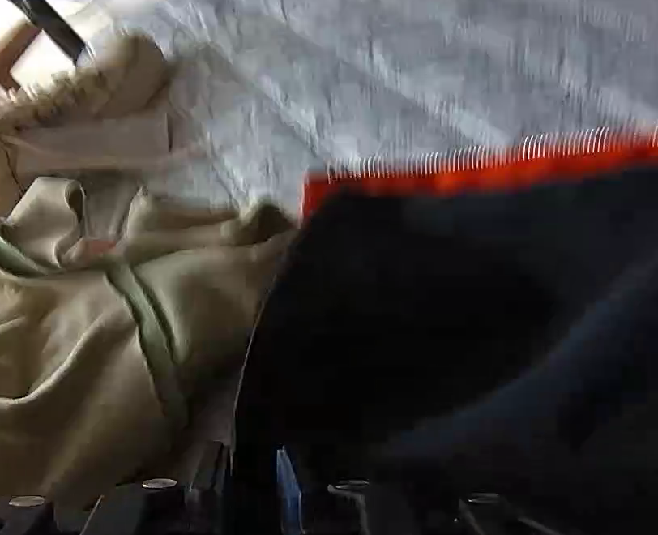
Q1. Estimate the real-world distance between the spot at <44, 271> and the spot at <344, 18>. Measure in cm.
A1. I'd say 25.7 cm.

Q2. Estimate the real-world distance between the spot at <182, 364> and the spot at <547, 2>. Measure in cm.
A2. I'd say 26.5 cm.

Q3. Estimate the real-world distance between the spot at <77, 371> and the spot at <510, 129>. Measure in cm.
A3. I'd say 21.4 cm.

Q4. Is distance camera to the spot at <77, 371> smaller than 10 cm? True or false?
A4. False

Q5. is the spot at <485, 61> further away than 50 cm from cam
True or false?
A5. False

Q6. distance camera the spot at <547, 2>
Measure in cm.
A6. About 29.7 cm.

